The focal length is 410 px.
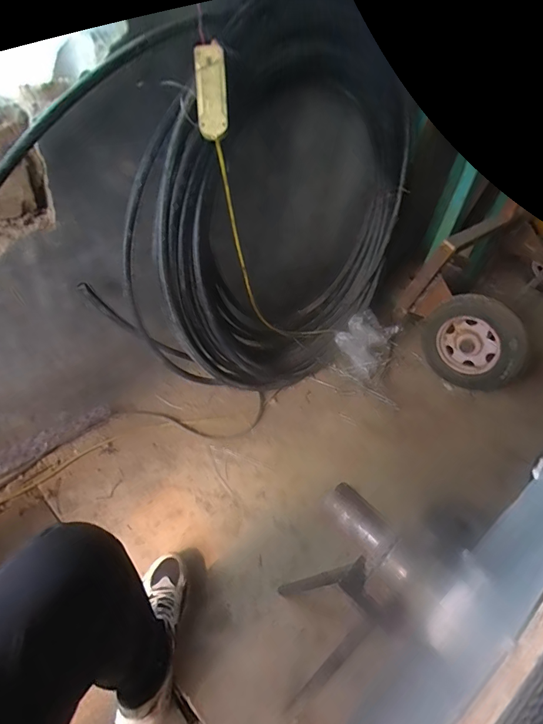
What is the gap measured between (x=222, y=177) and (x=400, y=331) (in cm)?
88.0

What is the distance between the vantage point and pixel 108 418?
3.568 feet

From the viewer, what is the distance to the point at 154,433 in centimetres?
108.2

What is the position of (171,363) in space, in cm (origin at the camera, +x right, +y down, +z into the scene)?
(-26.9, 0.4, 110.1)

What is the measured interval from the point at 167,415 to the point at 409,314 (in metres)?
0.941

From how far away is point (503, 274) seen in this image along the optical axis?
2019 millimetres

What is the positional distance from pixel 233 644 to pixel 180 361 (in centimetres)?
65.7

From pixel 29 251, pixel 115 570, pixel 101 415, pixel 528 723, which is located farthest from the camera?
pixel 101 415

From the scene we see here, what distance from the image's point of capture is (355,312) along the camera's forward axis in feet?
4.869

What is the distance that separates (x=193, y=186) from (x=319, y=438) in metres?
0.726

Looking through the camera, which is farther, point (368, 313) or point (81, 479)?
point (368, 313)

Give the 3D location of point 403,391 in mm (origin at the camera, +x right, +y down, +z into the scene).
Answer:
(438, 98, 1354)

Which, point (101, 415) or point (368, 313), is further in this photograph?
point (368, 313)

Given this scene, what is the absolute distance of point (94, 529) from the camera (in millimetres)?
457

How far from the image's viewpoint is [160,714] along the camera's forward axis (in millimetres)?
663

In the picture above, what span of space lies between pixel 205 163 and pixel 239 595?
0.902 metres

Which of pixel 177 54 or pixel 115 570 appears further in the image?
pixel 177 54

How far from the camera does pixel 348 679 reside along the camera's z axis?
2.335ft

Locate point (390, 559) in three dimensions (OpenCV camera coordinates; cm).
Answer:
(14.8, 24.5, 50.8)

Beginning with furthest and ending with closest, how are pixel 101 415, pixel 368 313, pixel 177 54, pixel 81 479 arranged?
pixel 368 313 > pixel 101 415 > pixel 81 479 > pixel 177 54

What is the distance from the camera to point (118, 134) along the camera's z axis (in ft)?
2.789

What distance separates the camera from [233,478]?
103.7 centimetres

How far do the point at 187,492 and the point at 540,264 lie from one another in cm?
194.7
